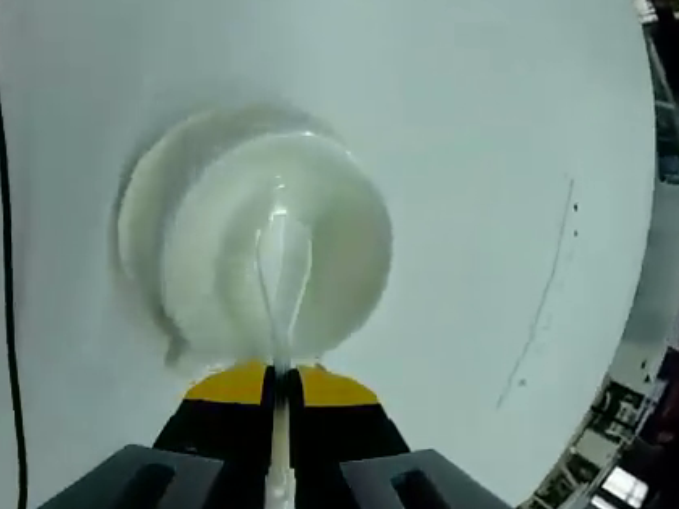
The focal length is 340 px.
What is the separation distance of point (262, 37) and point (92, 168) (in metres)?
0.126

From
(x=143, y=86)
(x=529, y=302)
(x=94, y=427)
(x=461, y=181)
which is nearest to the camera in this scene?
(x=143, y=86)

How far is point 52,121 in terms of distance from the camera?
0.128 metres

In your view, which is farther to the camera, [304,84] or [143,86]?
[304,84]

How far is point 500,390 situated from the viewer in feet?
1.199

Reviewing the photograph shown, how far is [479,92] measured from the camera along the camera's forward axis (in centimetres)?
25.0

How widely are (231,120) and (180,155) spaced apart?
0.036 metres

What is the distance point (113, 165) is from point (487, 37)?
12.45 inches

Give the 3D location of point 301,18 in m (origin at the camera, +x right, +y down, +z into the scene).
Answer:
(-0.019, -0.146, 0.176)

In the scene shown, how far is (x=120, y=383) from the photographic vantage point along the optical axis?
179 mm

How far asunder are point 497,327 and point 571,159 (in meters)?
0.221

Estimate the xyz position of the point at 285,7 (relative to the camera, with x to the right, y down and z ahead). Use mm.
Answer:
(-28, -152, 170)

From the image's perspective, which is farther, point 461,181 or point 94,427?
point 461,181

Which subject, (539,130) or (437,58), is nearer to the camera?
(437,58)

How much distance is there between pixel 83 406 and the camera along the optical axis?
6.72 inches

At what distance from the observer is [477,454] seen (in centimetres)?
39.9

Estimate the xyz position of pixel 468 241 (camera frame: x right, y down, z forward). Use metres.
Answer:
(0.108, -0.008, 0.274)

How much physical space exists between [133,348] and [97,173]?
109 mm

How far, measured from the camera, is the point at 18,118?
116 millimetres

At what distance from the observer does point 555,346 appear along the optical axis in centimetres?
41.4

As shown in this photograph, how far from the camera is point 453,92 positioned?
9.35 inches

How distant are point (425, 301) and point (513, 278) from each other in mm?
120

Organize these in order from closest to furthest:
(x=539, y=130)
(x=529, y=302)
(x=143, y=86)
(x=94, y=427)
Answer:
(x=143, y=86), (x=94, y=427), (x=539, y=130), (x=529, y=302)
